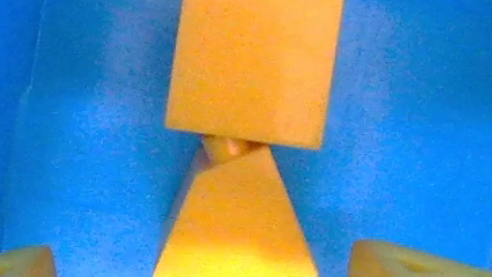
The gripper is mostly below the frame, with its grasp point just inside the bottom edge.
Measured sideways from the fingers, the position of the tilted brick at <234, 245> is 0.6 centimetres to the right.
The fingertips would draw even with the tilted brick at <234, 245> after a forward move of 1.0 centimetres.
